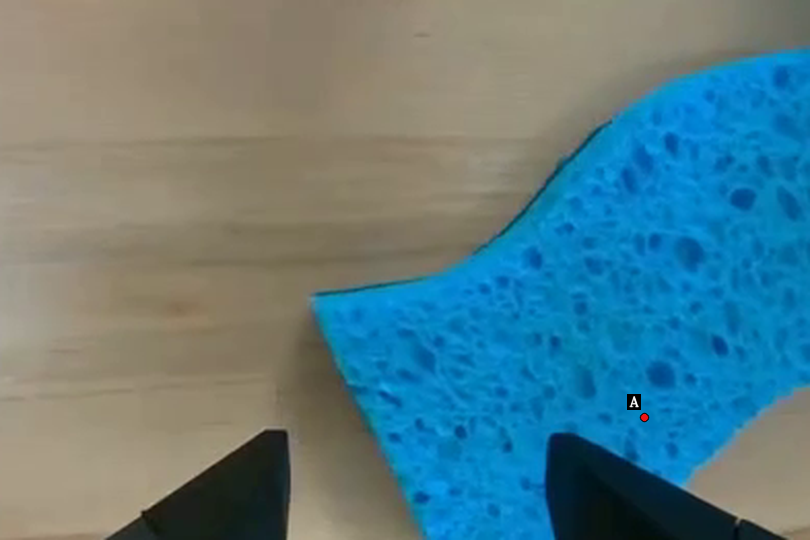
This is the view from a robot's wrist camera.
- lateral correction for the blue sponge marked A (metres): 0.04 to the right
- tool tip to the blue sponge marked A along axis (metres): 0.02
